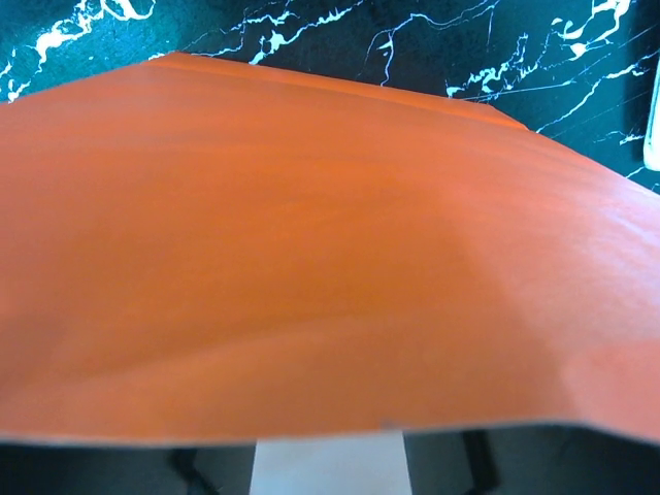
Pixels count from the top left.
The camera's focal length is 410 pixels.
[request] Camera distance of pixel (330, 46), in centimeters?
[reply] around 25.0 centimeters
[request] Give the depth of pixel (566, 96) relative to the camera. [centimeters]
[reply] around 26.9 centimeters
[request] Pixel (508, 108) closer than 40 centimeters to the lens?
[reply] yep
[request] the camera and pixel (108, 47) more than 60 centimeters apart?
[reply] nope
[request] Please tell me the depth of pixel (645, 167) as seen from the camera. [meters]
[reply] around 0.296 meters
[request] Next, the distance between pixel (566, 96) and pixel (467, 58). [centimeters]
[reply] around 7.5 centimeters
